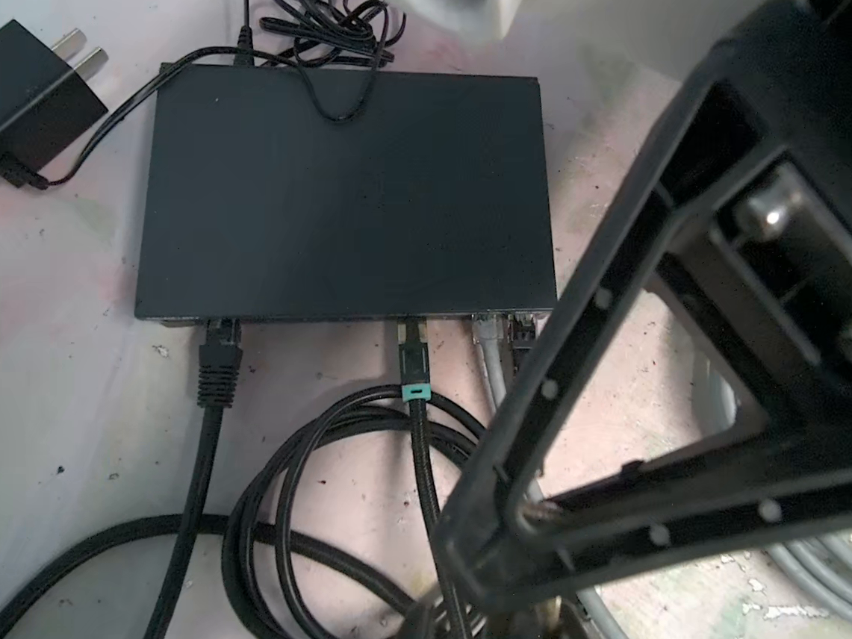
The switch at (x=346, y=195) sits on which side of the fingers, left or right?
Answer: The answer is left.
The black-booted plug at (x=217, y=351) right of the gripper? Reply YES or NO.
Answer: NO
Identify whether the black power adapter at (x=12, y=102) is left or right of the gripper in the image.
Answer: Going by the photo, left.
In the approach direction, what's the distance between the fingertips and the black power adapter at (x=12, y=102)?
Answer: Close to 153 mm.
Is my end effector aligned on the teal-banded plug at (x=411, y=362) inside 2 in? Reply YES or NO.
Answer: YES
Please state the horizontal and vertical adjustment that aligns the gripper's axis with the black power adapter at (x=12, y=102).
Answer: Shift 182 mm left and 74 mm up.
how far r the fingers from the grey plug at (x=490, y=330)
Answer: About 123 mm straight-line.
